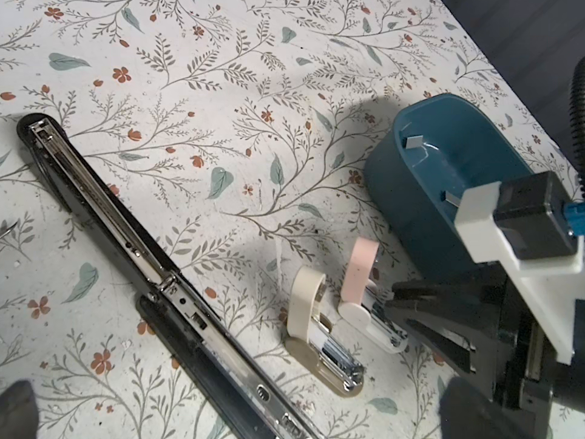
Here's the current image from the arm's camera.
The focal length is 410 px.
Taking x to grow rightward, would the offset dx = x_centre - x_object for the long black stapler be negative or positive? Answer: positive
Coming at the long black stapler from the side opposite the gripper: is that from the right or left in the image? Answer: left
